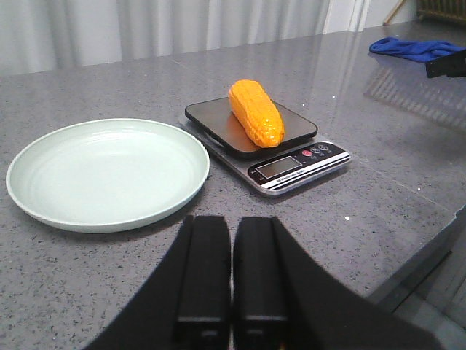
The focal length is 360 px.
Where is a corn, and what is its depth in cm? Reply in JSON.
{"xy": [255, 112], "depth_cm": 41.6}
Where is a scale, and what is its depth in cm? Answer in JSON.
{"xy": [291, 166], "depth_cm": 41.1}
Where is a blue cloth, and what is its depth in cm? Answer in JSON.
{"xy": [415, 49], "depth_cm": 94.8}
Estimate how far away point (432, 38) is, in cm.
119.2
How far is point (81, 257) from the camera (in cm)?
30.2
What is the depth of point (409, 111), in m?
0.619
